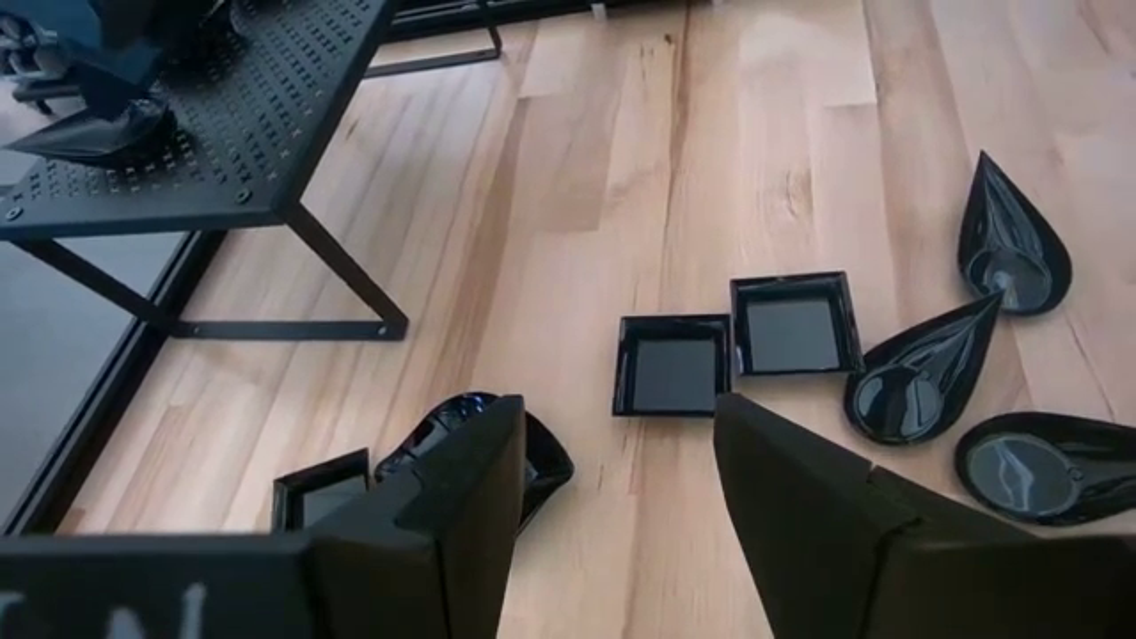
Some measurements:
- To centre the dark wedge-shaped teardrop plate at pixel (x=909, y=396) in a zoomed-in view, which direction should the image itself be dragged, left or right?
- Left.
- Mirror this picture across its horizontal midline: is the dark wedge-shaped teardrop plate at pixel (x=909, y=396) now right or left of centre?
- Right.
